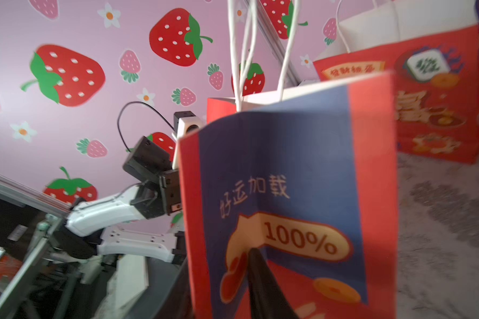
Looking at this frame, how far are the fingertips from the bag seen at x=390, y=45? Use a full sentence.
Answer:
Measured from the fingertips, the bag seen at x=390, y=45 is 361 mm away.
